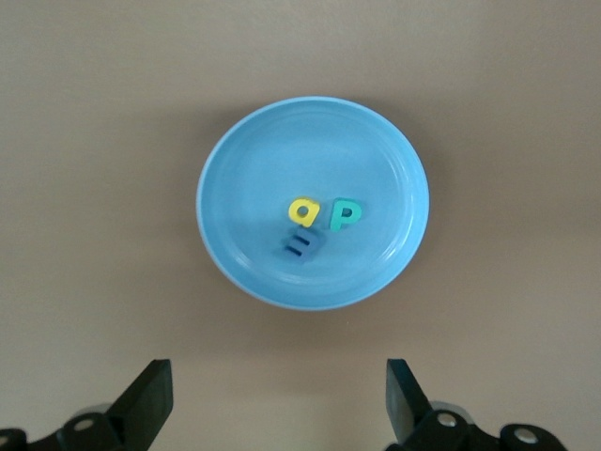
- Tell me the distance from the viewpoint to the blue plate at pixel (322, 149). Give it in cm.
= 31.0
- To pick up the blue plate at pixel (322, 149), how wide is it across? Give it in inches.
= 7.7
